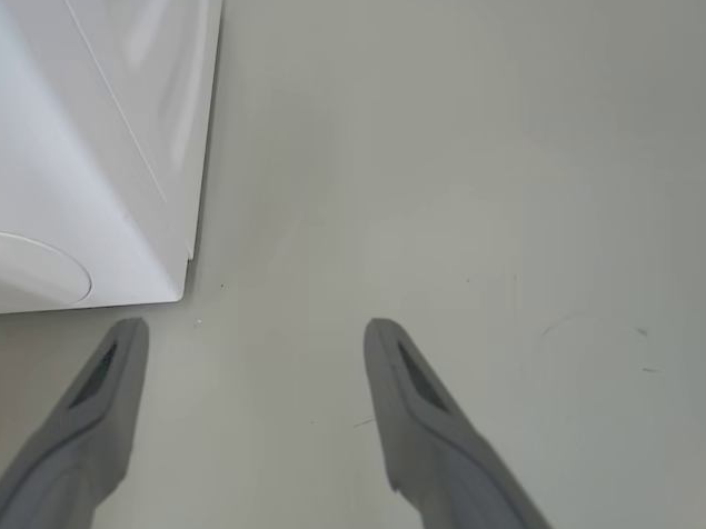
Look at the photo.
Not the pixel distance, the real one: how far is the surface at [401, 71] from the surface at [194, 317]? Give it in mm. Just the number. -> 303
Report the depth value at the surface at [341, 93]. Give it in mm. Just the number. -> 513
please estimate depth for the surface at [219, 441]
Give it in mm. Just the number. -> 344
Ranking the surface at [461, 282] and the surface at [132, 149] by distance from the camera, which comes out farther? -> surface at [461, 282]
